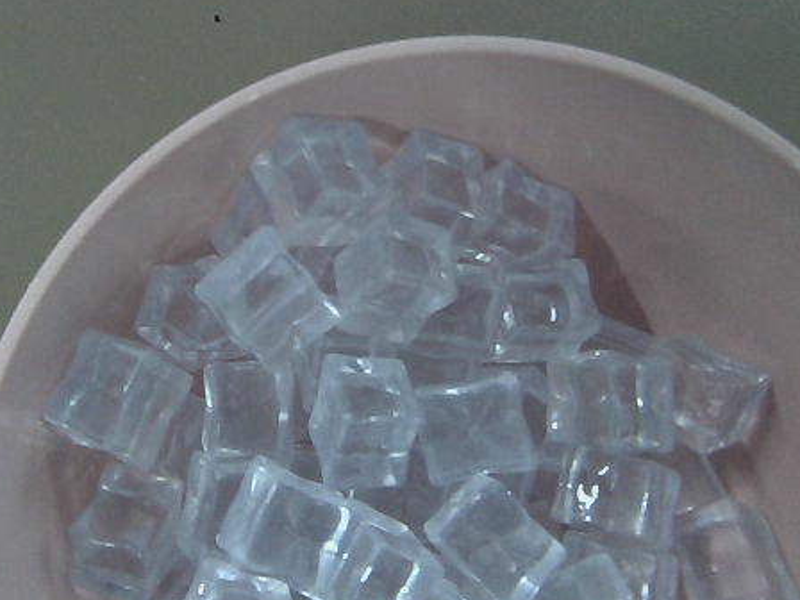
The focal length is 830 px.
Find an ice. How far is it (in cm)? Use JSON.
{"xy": [363, 422], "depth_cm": 18.7}
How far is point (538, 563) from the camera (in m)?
0.183
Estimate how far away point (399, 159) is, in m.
0.198
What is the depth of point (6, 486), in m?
0.171
